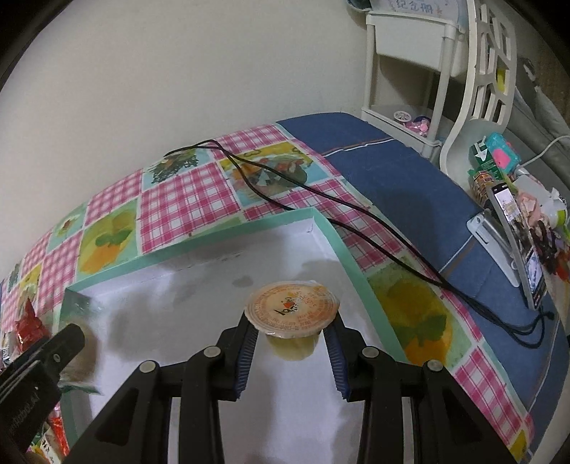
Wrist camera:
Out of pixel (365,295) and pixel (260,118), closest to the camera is pixel (365,295).
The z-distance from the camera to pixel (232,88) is 338 millimeters.
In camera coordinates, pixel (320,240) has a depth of 201 millimeters.
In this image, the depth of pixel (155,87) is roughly 269 millimeters.
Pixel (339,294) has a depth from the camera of 168 millimeters.
